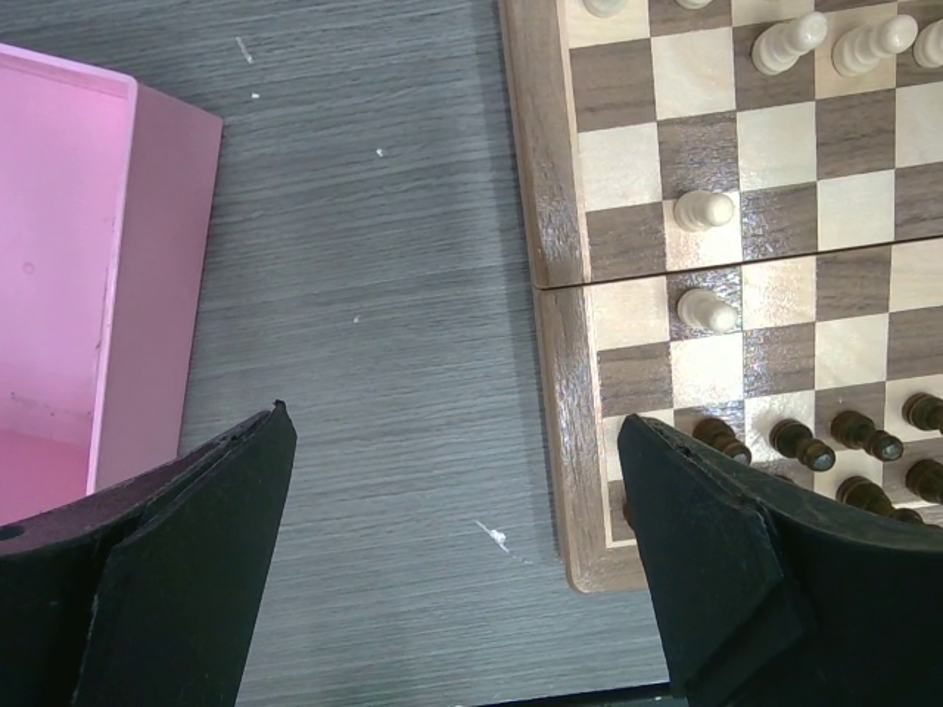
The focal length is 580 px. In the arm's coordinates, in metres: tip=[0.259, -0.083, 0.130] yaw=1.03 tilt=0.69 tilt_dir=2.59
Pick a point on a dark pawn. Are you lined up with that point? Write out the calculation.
Dark pawn: at (790, 438)
Going straight down, the gripper lands at: (460, 349)
Offset right in the picture ≈ 0.138 m
Offset up in the picture ≈ -0.033 m
Picture right, in the arm's axes = (cos(yaw), sin(yaw)) = (cos(1.03), sin(1.03)) = (0.515, 0.857)
Picture up, in the arm's axes = (-sin(yaw), cos(yaw)) = (-0.857, 0.515)
Move = offset right × picture right + offset up × picture up = 0.138 × (0.515, 0.857) + (-0.033) × (-0.857, 0.515) = (0.099, 0.101) m
New position = tip + move = (0.259, -0.083) + (0.099, 0.101) = (0.358, 0.018) m
Length of the move = √(0.099² + 0.101²) = 0.141 m
Lined up (within 0.02 m)? 0.141 ≥ 0.02, so no
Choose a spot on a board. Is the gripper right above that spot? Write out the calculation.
Board: at (643, 106)
Going straight down, the gripper lands at: (460, 349)
Offset right in the picture ≈ 0.070 m
Offset up in the picture ≈ 0.098 m
Picture right, in the arm's axes = (cos(yaw), sin(yaw)) = (cos(1.03), sin(1.03)) = (0.515, 0.857)
Picture up, in the arm's axes = (-sin(yaw), cos(yaw)) = (-0.857, 0.515)
Move = offset right × picture right + offset up × picture up = 0.070 × (0.515, 0.857) + 0.098 × (-0.857, 0.515) = (-0.048, 0.110) m
New position = tip + move = (0.259, -0.083) + (-0.048, 0.110) = (0.211, 0.027) m
Length of the move = √((-0.048)² + 0.110²) = 0.120 m
Lined up (within 0.02 m)? 0.120 ≥ 0.02, so no
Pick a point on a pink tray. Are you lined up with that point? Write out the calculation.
Pink tray: at (106, 161)
Going straight down, the gripper lands at: (460, 349)
Offset right in the picture ≈ -0.149 m
Offset up in the picture ≈ 0.081 m
Picture right, in the arm's axes = (cos(yaw), sin(yaw)) = (cos(1.03), sin(1.03)) = (0.515, 0.857)
Picture up, in the arm's axes = (-sin(yaw), cos(yaw)) = (-0.857, 0.515)
Move = offset right × picture right + offset up × picture up = -0.149 × (0.515, 0.857) + 0.081 × (-0.857, 0.515) = (-0.146, -0.086) m
New position = tip + move = (0.259, -0.083) + (-0.146, -0.086) = (0.113, -0.169) m
Length of the move = √((-0.146)² + (-0.086)²) = 0.169 m
Lined up (within 0.02 m)? 0.169 ≥ 0.02, so no
